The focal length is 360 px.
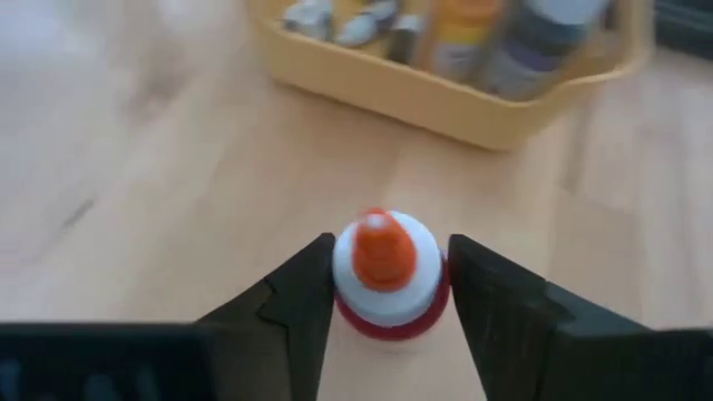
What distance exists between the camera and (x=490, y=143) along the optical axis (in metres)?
0.204

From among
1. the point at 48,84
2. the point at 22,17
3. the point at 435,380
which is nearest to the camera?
the point at 435,380

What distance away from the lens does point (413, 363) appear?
0.524 ft

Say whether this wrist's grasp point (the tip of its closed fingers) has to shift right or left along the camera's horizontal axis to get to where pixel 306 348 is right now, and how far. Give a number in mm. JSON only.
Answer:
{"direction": "left", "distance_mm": 22}

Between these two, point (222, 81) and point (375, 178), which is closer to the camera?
point (375, 178)

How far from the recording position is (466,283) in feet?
0.297

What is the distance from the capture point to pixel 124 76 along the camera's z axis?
21.9 cm

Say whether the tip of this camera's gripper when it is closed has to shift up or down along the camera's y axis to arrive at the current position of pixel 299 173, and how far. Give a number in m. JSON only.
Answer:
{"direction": "up", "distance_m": 0.032}

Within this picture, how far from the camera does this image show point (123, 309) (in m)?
0.160

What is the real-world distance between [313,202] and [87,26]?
7.84 inches

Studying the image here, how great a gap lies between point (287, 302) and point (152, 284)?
0.130m

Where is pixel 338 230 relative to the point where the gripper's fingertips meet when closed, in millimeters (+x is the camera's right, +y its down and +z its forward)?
(-20, -2, 76)

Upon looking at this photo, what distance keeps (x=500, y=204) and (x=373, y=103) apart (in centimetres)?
9.1

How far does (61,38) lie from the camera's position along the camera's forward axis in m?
0.230

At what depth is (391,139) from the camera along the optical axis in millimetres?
213

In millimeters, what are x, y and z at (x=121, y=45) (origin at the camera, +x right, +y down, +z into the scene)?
(-152, -99, 230)

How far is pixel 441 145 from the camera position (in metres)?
0.214

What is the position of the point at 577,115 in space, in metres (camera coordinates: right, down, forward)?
(0.144, -0.054, 0.233)

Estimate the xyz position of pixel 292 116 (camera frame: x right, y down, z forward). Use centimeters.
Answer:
(-3.8, -4.9, 21.5)

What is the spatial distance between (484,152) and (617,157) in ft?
0.281

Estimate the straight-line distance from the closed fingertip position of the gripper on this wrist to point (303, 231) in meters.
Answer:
0.083

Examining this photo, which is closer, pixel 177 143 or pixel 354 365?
pixel 354 365

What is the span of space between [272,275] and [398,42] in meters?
0.188

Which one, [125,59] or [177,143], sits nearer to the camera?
[177,143]

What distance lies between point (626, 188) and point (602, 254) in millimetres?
50

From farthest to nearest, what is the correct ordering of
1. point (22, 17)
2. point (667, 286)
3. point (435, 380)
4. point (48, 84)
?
point (22, 17) > point (48, 84) > point (667, 286) > point (435, 380)

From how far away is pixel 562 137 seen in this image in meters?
0.223
